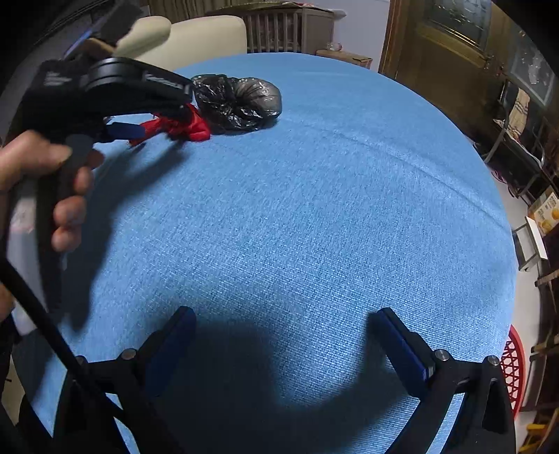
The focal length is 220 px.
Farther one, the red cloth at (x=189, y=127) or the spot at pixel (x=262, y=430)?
red cloth at (x=189, y=127)

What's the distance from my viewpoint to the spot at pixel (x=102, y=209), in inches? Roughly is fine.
6

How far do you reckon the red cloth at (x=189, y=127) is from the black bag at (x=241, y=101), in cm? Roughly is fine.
6

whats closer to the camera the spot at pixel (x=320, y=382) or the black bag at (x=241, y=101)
spot at pixel (x=320, y=382)

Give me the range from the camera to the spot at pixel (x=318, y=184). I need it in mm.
159

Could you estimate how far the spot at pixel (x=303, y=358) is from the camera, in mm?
101

